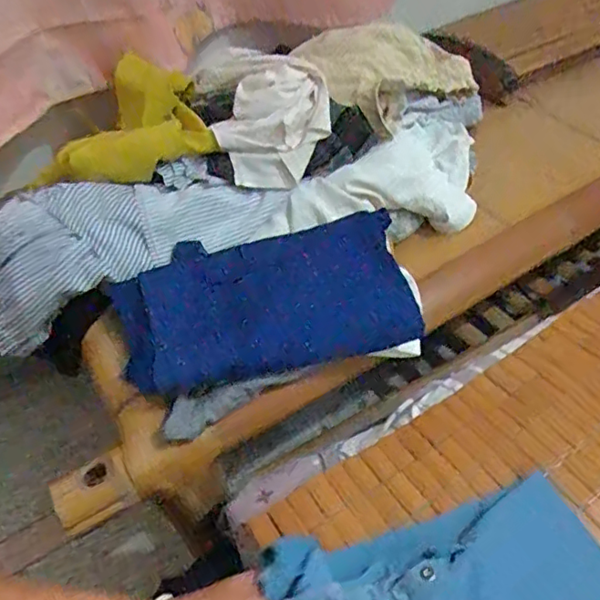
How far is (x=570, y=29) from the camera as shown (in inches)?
47.58

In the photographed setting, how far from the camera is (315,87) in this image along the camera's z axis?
2.479 ft

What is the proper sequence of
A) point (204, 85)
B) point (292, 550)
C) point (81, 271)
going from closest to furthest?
1. point (292, 550)
2. point (81, 271)
3. point (204, 85)

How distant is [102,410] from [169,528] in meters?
0.144

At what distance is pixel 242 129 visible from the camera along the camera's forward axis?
73.5cm

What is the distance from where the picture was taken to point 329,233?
717 mm

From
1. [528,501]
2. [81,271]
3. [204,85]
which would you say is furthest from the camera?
[204,85]

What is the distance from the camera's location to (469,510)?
0.515 metres

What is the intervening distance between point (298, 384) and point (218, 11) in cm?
69.1

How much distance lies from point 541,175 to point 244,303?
676 mm

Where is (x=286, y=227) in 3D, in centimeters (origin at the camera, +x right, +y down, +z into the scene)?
(-1.7, -9.2, 73.8)

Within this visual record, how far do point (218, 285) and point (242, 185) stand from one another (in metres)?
0.154

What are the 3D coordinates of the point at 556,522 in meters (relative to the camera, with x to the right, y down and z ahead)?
(0.229, 0.199, 0.516)

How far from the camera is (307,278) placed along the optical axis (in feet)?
2.216

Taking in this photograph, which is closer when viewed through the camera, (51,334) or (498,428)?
(498,428)

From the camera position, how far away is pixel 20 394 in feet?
2.130

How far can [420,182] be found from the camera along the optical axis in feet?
2.661

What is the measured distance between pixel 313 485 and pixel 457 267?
0.358m

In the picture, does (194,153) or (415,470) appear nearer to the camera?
(415,470)

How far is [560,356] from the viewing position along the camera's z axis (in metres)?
0.652

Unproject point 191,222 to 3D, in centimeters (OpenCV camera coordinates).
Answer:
(-13.4, -9.7, 72.1)

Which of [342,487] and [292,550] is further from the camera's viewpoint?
[342,487]

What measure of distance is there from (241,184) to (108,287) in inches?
8.28
